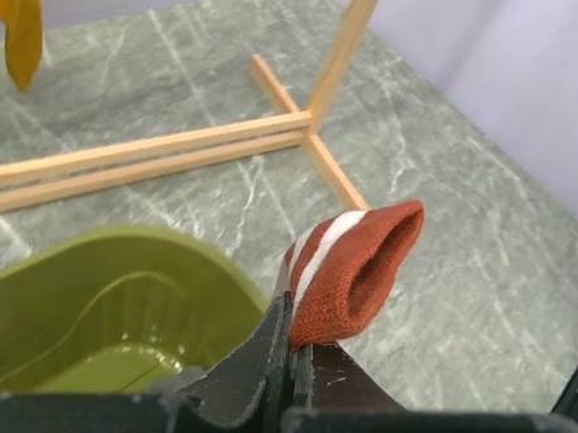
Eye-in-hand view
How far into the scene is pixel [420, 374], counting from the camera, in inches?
19.6 in

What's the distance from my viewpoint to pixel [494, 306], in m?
0.580 m

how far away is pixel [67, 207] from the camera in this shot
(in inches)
19.4 in

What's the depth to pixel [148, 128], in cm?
58.2 cm

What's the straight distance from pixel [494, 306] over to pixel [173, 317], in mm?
391 mm

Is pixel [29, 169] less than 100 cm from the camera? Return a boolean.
true

